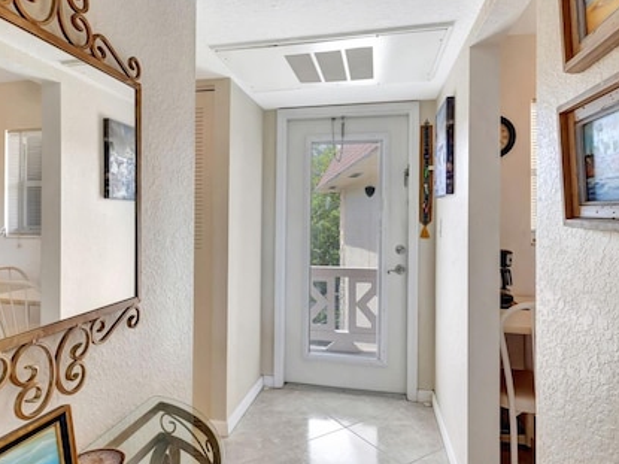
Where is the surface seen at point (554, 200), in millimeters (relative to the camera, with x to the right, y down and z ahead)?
(598, -77, 978)

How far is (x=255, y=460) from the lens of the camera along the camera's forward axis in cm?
211

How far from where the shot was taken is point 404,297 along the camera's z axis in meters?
2.97

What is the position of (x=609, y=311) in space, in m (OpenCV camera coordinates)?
(0.57, 0.15, 0.76)

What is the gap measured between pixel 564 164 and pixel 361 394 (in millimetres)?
2557

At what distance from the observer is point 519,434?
7.72 ft

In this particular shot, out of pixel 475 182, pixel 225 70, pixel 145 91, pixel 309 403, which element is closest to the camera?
pixel 145 91

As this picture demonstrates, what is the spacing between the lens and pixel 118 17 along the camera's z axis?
1.14 metres

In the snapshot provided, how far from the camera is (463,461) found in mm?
1900

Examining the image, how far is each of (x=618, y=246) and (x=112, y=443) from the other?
129 cm

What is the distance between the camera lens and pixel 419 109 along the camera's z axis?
9.49 ft

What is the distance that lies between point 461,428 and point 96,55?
217 centimetres

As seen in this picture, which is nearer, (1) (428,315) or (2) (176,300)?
(2) (176,300)

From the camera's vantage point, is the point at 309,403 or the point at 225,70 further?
the point at 309,403

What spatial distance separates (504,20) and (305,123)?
5.53ft

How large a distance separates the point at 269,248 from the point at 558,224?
2300 mm

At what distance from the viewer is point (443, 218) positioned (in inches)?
98.8

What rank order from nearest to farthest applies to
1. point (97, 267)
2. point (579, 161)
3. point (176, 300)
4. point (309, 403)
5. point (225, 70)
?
point (579, 161), point (97, 267), point (176, 300), point (225, 70), point (309, 403)

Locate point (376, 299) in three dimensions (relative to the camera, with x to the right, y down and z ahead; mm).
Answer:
(513, 521, 3027)

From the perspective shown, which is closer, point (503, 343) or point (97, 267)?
point (97, 267)

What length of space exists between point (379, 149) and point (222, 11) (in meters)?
1.65

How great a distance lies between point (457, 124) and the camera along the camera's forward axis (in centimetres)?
211

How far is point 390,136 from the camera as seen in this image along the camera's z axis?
117 inches
